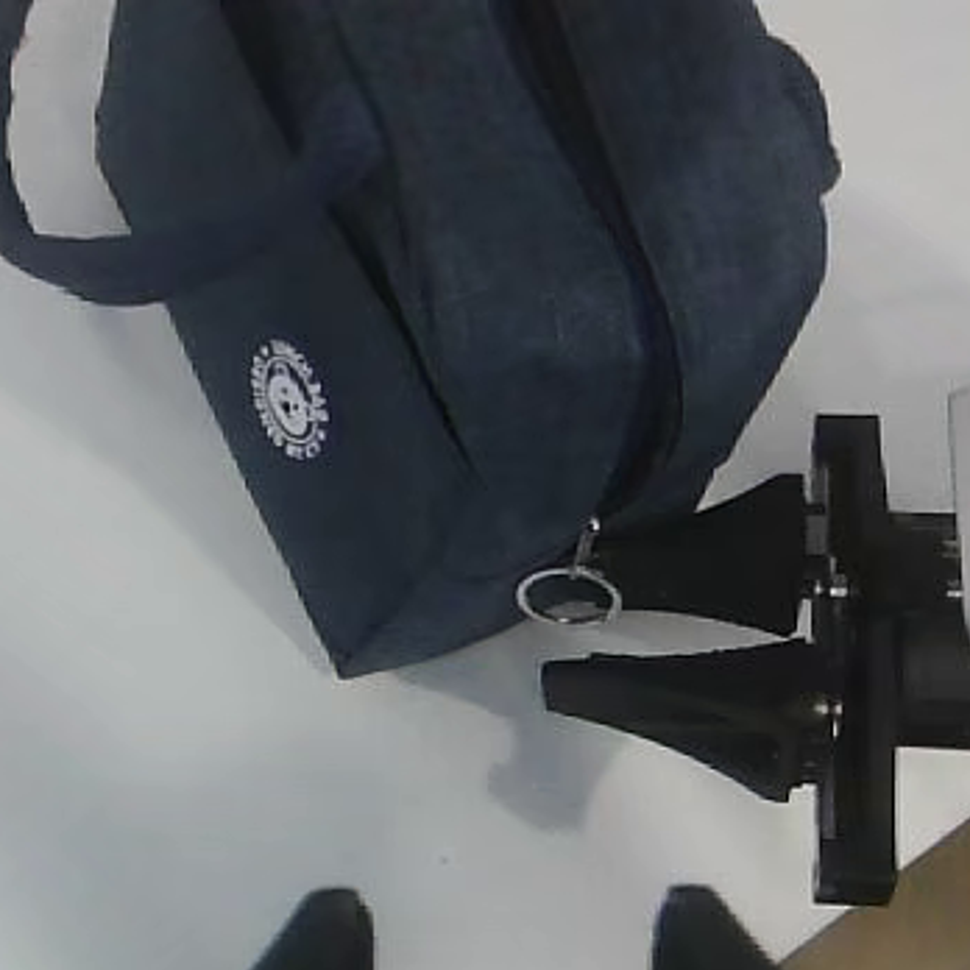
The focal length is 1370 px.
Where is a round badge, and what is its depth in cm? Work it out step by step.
Pixel: (285, 388)
Edges: (270, 344), (308, 458)
Apparent size = sqrt((308 - 270)^2 + (458 - 344)^2) = 120 px
Physical size ≈ 3.3 cm
Distance from the camera = focal length * physical size / apparent size = 1370 * 3.3 / 120 = 37.7 cm
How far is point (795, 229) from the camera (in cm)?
33.2
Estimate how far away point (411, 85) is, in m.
0.295
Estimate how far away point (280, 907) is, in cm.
41.3
